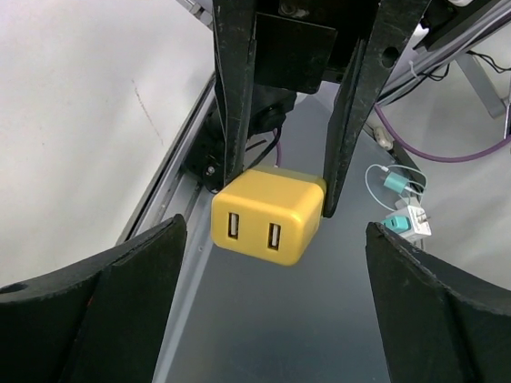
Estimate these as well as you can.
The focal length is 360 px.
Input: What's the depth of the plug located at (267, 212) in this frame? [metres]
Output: I'd estimate 0.141 metres.
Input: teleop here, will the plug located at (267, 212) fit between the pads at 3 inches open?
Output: Yes.
